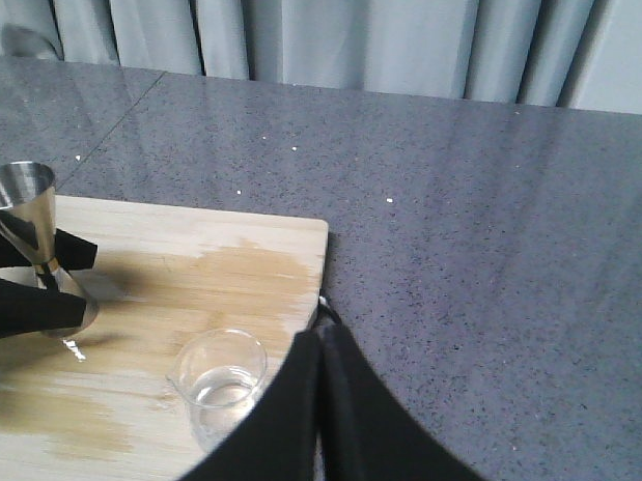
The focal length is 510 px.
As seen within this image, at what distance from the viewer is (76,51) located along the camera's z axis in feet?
2.376

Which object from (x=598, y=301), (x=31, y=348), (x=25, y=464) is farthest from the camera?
(x=598, y=301)

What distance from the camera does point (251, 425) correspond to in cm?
7.7

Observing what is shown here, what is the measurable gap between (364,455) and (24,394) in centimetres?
32.4

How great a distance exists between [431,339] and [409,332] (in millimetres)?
17

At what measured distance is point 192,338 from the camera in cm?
35.7

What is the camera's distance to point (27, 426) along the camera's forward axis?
1.006ft

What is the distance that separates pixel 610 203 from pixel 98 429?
1.612ft

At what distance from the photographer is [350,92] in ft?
2.249

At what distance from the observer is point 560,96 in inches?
26.92

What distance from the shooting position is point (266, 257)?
418 mm

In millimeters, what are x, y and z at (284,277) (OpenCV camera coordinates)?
(-29, 29, 402)

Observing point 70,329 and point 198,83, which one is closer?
point 70,329

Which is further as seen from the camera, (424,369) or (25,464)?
(424,369)

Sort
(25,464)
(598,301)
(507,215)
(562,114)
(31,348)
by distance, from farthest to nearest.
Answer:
(562,114) → (507,215) → (598,301) → (31,348) → (25,464)

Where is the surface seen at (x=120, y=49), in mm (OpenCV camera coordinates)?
(-278, -266, 709)

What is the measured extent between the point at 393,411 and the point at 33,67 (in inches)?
31.67

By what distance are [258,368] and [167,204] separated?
0.741ft

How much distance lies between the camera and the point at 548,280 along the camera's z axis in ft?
1.408

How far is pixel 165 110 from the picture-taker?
2.088ft

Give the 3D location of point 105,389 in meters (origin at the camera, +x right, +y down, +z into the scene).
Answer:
(-0.136, 0.094, 0.327)

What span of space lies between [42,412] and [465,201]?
0.396 metres

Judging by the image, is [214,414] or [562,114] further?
[562,114]
